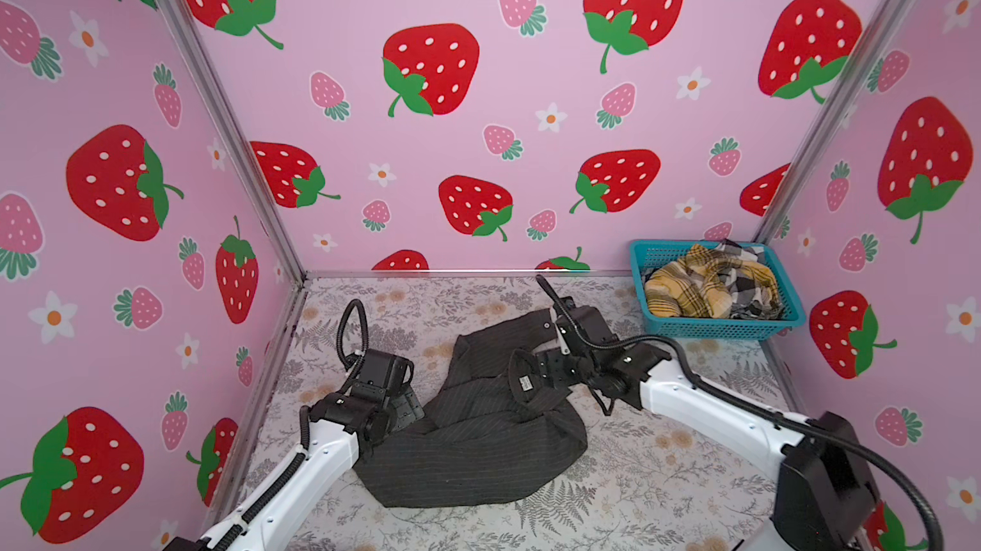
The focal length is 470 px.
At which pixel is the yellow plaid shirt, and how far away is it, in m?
(667, 287), 1.052 m
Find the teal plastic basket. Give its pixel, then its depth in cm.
(645, 254), 117.6 cm
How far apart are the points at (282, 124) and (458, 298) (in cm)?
53.8
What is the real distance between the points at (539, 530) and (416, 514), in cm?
22.4
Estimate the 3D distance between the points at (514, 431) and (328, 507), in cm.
37.1
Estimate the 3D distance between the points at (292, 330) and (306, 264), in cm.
20.5
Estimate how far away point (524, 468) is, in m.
0.87
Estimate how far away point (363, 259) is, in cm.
123.1
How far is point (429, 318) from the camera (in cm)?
114.7
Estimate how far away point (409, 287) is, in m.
1.21
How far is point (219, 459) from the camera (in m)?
0.93
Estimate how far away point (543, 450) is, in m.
0.89
